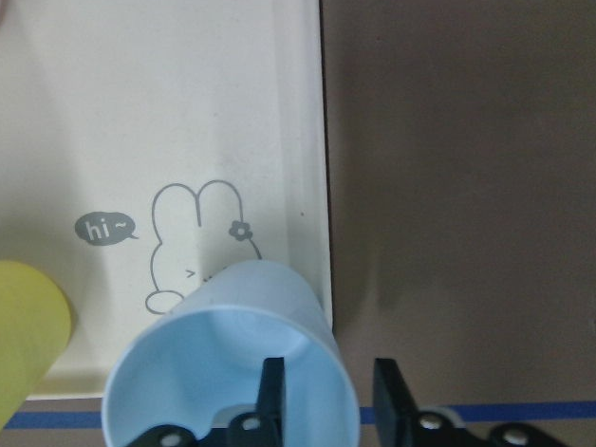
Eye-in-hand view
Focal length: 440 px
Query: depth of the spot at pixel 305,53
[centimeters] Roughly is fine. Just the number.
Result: 18
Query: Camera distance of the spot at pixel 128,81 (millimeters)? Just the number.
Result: 190
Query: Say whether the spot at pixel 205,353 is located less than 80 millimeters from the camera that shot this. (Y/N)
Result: N
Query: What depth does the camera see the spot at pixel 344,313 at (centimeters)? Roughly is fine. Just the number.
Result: 21
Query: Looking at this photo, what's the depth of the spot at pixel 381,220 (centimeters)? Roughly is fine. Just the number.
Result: 20
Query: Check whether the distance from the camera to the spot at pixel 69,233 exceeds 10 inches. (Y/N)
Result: N
